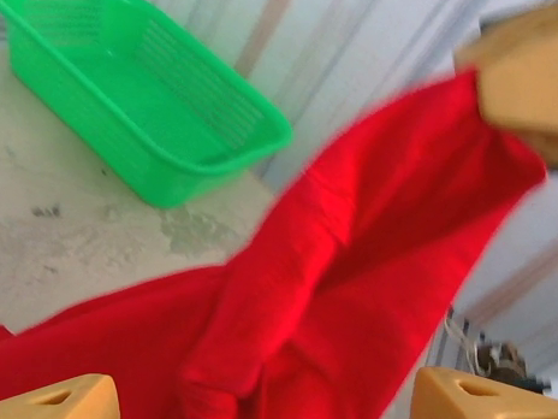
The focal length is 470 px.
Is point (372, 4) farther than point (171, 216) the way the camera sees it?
Yes

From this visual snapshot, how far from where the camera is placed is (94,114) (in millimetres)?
517

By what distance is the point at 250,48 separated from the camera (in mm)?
732

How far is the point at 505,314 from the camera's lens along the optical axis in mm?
706

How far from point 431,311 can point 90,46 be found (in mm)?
720

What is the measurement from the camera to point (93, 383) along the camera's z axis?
0.083m

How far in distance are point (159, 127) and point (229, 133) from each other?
0.105 m

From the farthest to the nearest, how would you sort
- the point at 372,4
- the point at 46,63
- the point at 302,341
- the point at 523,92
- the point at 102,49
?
the point at 102,49, the point at 372,4, the point at 46,63, the point at 302,341, the point at 523,92

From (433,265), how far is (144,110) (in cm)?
61.3

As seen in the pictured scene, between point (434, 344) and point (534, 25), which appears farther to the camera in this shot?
point (434, 344)

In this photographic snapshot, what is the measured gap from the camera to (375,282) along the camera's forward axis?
14.8 cm

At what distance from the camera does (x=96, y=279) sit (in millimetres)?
441

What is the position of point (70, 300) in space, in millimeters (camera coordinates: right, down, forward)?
(-188, 82, 410)

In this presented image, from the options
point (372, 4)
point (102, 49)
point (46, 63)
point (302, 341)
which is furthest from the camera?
point (102, 49)

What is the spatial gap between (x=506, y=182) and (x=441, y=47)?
542 millimetres

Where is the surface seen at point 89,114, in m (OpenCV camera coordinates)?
(-0.215, -0.107, 0.523)

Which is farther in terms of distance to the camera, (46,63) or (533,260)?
(533,260)

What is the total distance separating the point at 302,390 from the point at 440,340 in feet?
1.864

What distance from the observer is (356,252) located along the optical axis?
15.3cm

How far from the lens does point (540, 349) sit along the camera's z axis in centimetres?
70.0

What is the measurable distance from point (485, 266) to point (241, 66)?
18.89 inches

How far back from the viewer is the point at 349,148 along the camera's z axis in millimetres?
143

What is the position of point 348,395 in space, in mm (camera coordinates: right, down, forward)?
(22, 60, 151)
